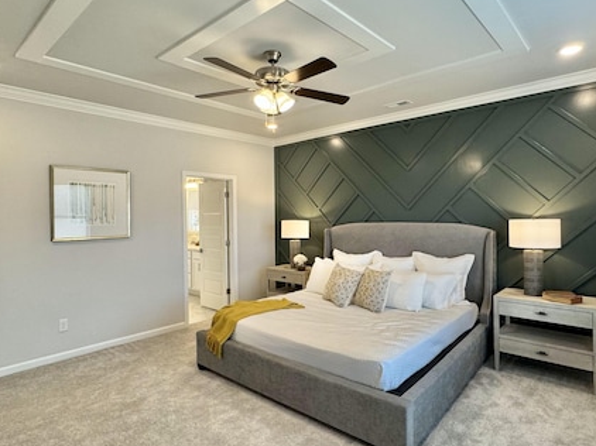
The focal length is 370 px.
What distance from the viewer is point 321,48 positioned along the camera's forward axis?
272cm

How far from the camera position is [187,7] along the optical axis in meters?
2.21

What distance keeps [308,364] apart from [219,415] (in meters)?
0.75

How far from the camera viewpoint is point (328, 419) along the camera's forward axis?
2.47 meters

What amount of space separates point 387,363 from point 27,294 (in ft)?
11.3

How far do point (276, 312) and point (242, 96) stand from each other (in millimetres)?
2214

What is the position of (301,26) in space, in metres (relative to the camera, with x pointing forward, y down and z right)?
(2.40, -1.28, 0.03)

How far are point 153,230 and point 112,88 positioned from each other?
170 centimetres

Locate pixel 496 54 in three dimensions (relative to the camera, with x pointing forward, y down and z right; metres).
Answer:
(2.84, -1.31, 1.55)

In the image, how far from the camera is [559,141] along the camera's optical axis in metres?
3.41

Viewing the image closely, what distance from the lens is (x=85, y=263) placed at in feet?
13.2

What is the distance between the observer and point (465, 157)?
3.98 metres

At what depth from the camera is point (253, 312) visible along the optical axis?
11.0ft

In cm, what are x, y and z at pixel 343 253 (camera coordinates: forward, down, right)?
(475, 39, 60)

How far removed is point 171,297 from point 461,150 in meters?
3.85

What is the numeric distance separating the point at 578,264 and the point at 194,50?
375 cm

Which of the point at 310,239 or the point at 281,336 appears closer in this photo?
the point at 281,336

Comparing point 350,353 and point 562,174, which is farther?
point 562,174

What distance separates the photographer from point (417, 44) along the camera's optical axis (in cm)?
269

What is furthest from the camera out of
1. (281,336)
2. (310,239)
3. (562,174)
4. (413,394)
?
(310,239)

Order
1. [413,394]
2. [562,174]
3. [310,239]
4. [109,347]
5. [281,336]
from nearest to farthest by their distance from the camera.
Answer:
[413,394] → [281,336] → [562,174] → [109,347] → [310,239]

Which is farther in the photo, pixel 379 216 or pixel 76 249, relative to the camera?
pixel 379 216

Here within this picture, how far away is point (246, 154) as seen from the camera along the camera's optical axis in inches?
220
